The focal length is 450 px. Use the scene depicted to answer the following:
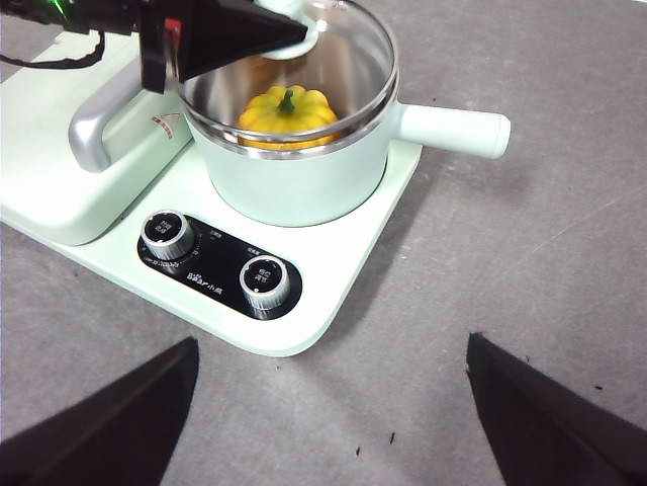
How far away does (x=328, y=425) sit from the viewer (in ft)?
1.089

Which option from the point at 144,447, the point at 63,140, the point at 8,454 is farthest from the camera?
the point at 63,140

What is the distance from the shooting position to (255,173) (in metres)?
0.304

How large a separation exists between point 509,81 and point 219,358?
43.5cm

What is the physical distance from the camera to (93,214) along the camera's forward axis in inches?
13.25

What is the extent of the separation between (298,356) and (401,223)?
0.512 feet

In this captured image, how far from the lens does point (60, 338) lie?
1.204 ft

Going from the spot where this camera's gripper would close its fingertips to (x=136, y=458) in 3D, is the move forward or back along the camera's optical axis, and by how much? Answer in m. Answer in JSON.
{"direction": "back", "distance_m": 0.032}

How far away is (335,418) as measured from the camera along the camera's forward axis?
0.334m

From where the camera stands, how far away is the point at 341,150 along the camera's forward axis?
0.961 ft

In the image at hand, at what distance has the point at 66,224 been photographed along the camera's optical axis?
0.328 m

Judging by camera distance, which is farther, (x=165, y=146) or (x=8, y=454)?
(x=165, y=146)

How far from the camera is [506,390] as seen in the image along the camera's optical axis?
0.097m

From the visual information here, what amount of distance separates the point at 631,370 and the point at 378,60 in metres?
0.304

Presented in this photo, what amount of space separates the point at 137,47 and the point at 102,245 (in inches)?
7.77

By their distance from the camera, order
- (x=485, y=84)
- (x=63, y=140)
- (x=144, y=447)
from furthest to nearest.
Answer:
(x=485, y=84)
(x=63, y=140)
(x=144, y=447)

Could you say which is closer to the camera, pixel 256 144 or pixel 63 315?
pixel 256 144

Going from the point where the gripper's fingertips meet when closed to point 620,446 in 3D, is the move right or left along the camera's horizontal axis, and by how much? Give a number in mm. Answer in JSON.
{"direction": "right", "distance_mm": 44}

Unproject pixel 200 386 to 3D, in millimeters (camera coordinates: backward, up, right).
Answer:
(-347, -110, -99)

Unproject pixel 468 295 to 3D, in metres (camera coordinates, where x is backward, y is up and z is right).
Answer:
(-0.386, -0.045, 0.116)

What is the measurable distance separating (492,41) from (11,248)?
570mm

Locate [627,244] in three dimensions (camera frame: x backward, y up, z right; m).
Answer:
(-0.411, -0.003, 0.265)

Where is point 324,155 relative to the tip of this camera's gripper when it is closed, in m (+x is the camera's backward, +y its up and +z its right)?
(-0.167, 0.084, -0.006)

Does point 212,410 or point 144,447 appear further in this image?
point 212,410

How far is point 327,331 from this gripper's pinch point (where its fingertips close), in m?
0.250

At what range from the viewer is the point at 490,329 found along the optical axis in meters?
0.370

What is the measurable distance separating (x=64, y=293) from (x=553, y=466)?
1.332 ft
